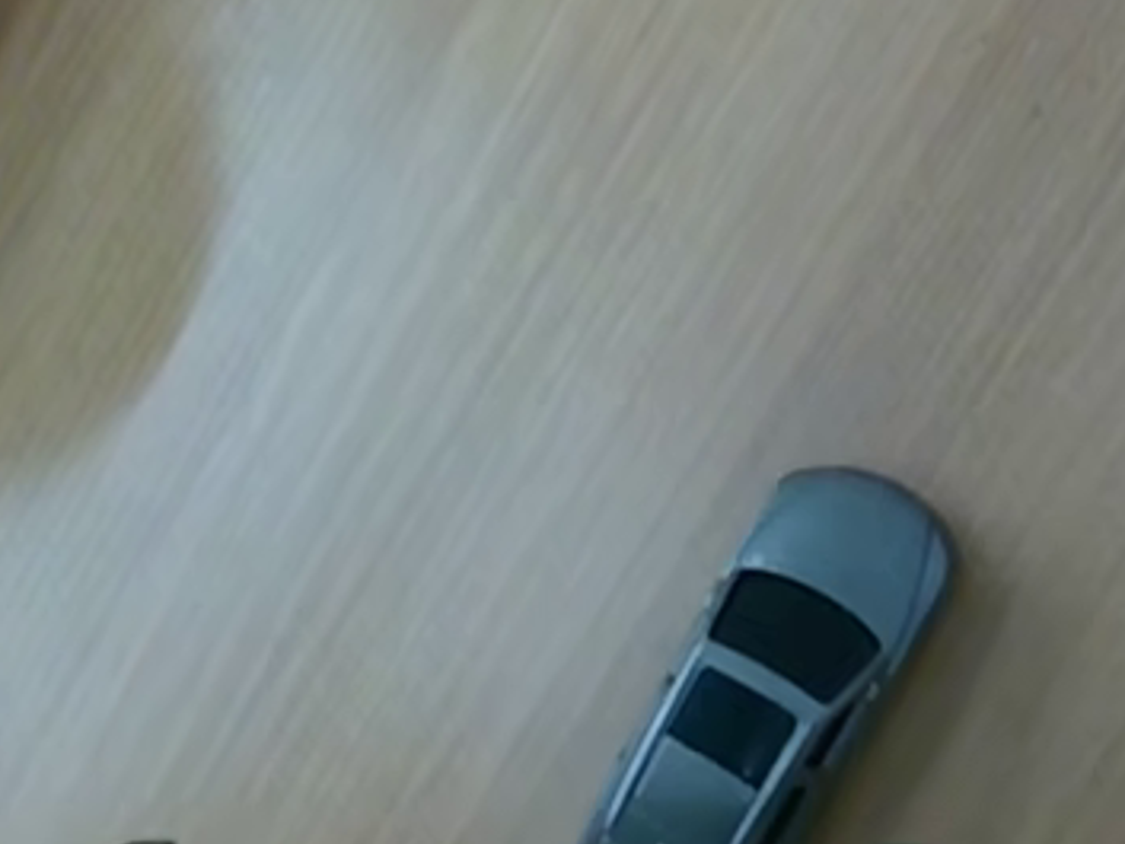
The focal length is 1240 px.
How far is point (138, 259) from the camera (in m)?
0.222
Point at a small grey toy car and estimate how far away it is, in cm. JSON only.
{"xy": [833, 593], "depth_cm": 14.8}
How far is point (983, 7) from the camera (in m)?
0.171
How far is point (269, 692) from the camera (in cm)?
19.6
